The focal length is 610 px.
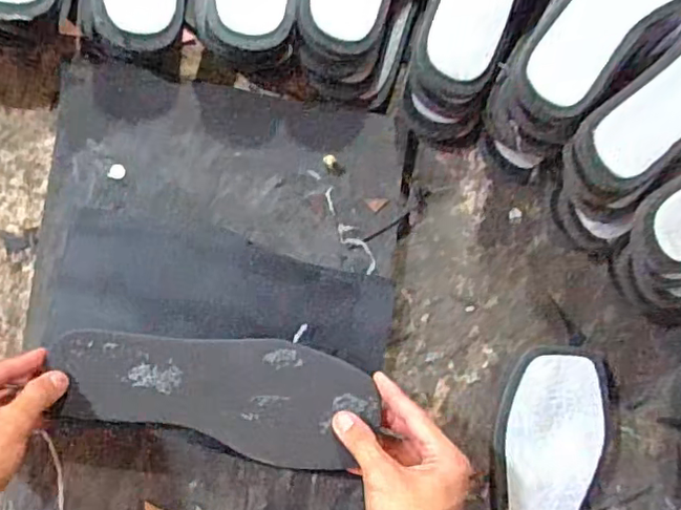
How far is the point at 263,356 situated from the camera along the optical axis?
45.8 cm

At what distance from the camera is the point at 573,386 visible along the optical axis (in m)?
0.54

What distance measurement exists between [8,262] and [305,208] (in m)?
0.25

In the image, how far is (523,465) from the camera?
0.52m

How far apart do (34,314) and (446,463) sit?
327 millimetres

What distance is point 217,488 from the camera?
1.524 feet

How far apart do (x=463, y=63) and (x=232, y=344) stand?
11.33 inches

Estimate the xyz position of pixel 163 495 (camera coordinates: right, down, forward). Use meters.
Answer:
(-0.142, 0.192, 0.452)

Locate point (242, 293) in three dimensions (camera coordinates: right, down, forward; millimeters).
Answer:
(-83, 33, 493)

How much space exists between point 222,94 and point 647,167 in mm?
340

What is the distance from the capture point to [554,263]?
0.58m

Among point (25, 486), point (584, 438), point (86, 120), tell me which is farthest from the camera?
point (584, 438)

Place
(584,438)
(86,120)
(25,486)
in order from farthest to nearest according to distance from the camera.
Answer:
(584,438) → (86,120) → (25,486)

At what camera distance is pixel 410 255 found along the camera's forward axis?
1.833 feet

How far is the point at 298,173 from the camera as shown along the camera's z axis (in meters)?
0.53

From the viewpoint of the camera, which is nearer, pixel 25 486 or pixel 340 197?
pixel 25 486

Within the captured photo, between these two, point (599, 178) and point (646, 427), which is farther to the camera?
point (646, 427)

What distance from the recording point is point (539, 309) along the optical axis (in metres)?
0.58

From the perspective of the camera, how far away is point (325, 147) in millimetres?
537

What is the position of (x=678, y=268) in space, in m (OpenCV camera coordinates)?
(0.257, 0.015, 0.514)

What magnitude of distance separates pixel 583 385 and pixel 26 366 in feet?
1.47

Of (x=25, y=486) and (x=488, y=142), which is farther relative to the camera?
(x=488, y=142)

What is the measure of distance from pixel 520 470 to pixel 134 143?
42.0cm
